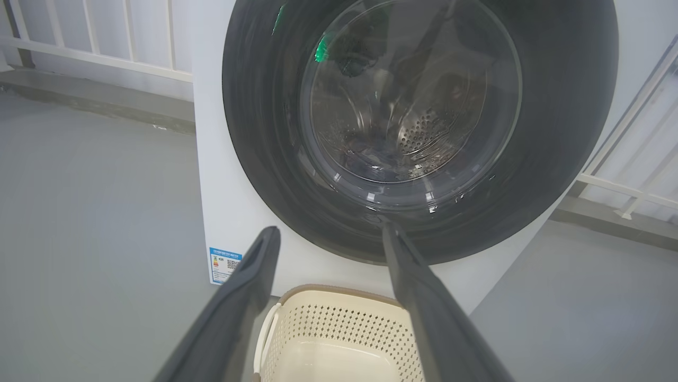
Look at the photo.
Prompt: Range to point x=290, y=112? I need it in millimetres. Just the number.
Response: 374

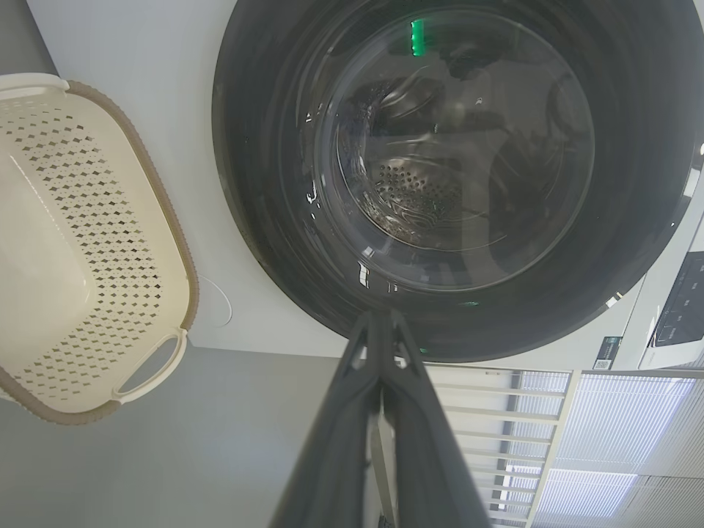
Prompt: Range to point x=290, y=268? I need it in millimetres. Just the number.
Response: 447

